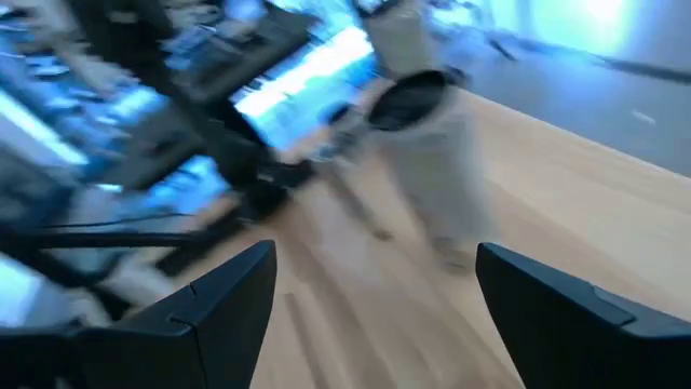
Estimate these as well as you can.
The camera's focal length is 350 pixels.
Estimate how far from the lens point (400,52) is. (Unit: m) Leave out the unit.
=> 0.341
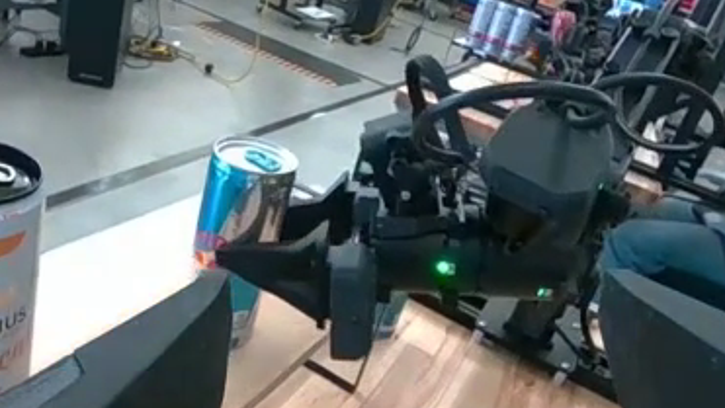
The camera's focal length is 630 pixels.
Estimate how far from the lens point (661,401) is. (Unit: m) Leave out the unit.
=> 0.088
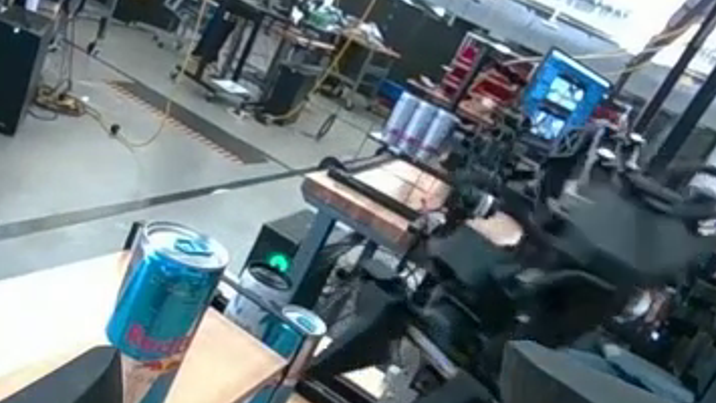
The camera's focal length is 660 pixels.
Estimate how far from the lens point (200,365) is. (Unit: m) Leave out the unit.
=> 0.501
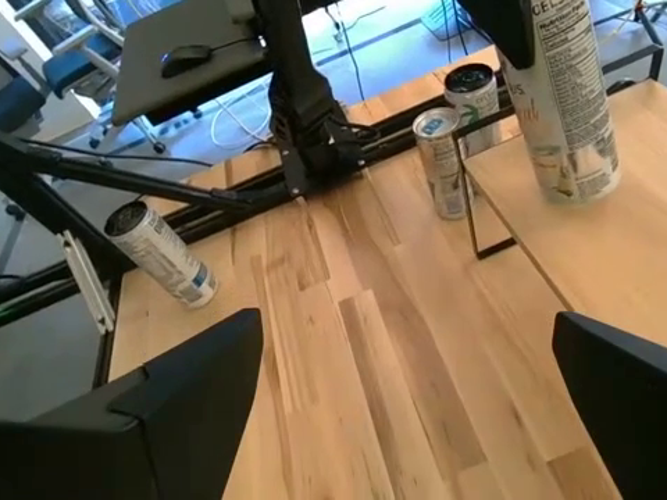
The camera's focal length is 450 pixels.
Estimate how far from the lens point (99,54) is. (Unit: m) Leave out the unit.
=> 2.573
